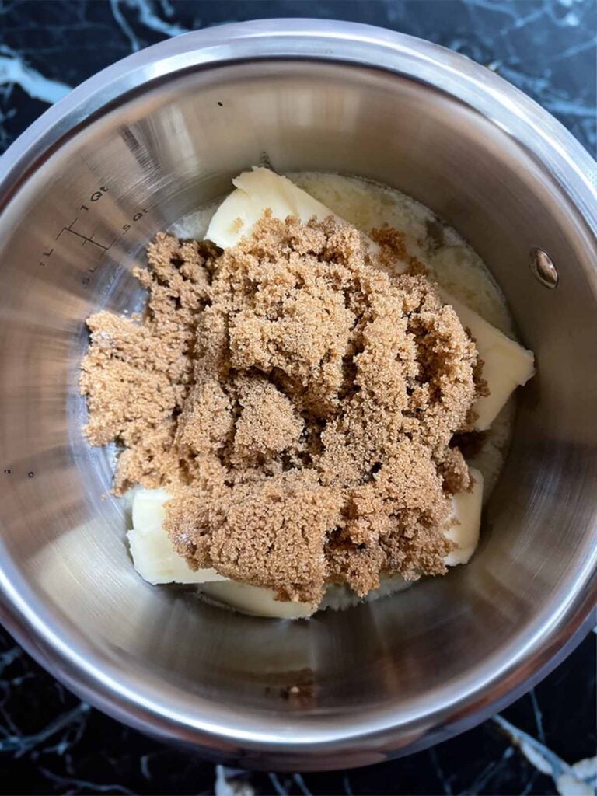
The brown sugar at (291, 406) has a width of 13.0 cm.
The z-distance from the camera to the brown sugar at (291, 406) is 33.0 cm.
